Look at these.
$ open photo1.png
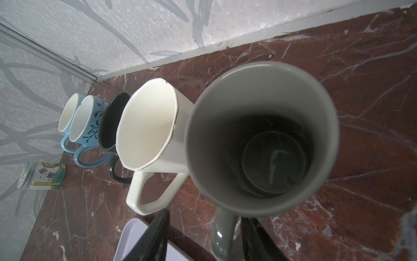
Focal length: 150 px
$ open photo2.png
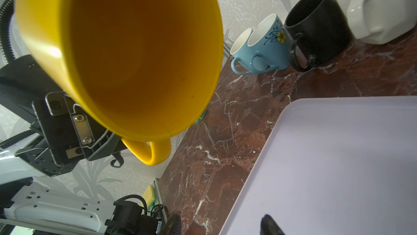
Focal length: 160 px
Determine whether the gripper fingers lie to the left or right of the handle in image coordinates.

Left.

